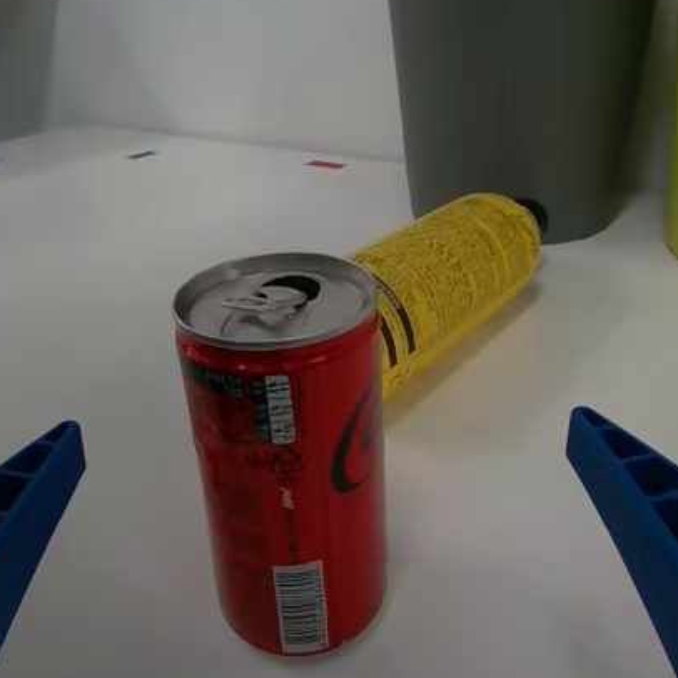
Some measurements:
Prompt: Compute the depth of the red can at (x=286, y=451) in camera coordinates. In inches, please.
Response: 6.0in

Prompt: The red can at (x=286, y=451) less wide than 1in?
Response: no

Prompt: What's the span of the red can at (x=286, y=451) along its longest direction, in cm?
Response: 10.9cm

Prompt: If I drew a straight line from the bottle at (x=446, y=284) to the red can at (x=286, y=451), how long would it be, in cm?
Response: 15.7cm

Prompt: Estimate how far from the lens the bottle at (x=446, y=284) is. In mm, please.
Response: 293mm

